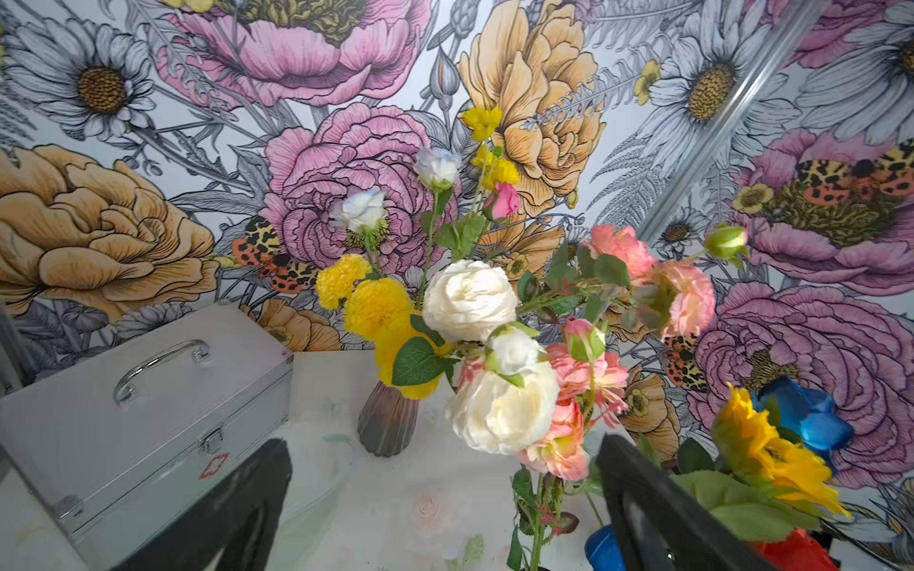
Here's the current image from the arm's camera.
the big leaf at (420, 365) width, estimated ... 3.9 cm
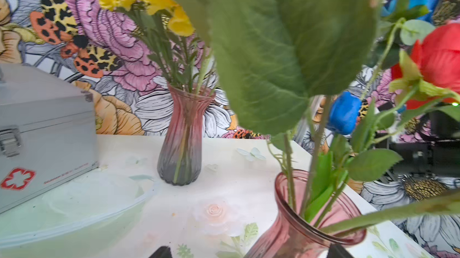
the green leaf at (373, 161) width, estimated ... 2.8 cm
